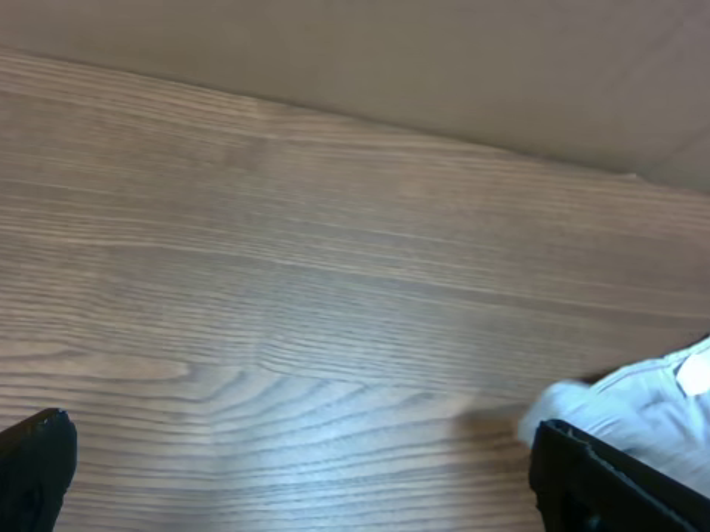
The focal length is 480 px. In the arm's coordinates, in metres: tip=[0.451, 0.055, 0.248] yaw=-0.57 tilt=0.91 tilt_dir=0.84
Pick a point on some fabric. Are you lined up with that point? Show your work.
Fabric: at (681, 408)
Going straight down, the gripper lands at: (224, 472)
Gap right in the picture ~ 0.377 m
Gap up in the picture ~ 0.054 m
Picture right, in the arm's axes = (cos(yaw), sin(yaw)) = (cos(-0.57), sin(-0.57)) = (0.842, -0.540)
Picture up, in the arm's axes = (-sin(yaw), cos(yaw)) = (0.540, 0.842)
Move = gap right * picture right + gap up * picture up = 0.377 * (0.842, -0.540) + 0.054 * (0.540, 0.842) = (0.347, -0.158) m
Target = tip + move = (0.451, 0.055) + (0.347, -0.158) = (0.798, -0.103) m
Distance to move = sqrt(0.347**2 + (-0.158)**2) = 0.381 m
Lined up (within 0.02 m)? 0.381 >= 0.02, so no
